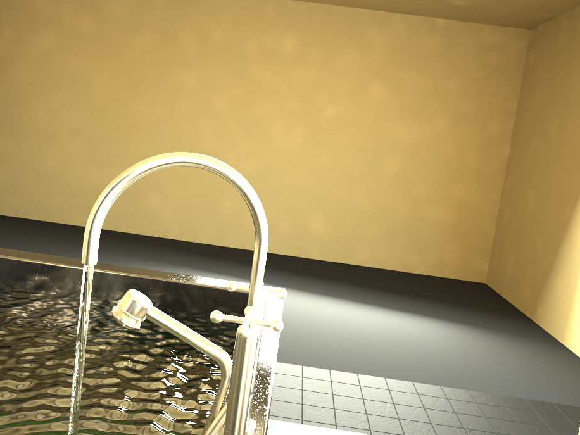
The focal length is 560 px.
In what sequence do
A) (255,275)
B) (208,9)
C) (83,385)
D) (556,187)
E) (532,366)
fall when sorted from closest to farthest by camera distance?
1. (255,275)
2. (83,385)
3. (532,366)
4. (556,187)
5. (208,9)

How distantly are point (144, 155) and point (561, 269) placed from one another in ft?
13.6

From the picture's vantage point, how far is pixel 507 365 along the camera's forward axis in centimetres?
367

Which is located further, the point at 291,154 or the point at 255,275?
the point at 291,154

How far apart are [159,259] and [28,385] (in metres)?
3.92

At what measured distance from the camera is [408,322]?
4.28 m

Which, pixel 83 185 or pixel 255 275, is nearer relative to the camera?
pixel 255 275

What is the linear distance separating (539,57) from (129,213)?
445 centimetres

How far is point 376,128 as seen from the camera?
19.3ft

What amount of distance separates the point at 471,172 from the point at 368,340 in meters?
2.87

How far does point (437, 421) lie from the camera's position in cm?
275

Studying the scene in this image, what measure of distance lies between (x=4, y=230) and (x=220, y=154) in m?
2.26

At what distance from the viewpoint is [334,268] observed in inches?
227

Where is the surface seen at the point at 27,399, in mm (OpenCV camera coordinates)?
(-550, 381, 1176)

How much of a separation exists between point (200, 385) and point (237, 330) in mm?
677

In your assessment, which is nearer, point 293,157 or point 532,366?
point 532,366

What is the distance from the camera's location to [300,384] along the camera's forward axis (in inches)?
116

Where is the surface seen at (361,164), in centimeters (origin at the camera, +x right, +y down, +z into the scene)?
(75, -56, 594)

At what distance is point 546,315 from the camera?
460cm

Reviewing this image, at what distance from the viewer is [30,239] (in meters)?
5.19

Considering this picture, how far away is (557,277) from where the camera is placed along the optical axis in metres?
4.50

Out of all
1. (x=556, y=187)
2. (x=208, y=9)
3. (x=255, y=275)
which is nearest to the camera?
(x=255, y=275)

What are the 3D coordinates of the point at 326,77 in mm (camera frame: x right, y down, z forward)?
(379, -1460, 5824)
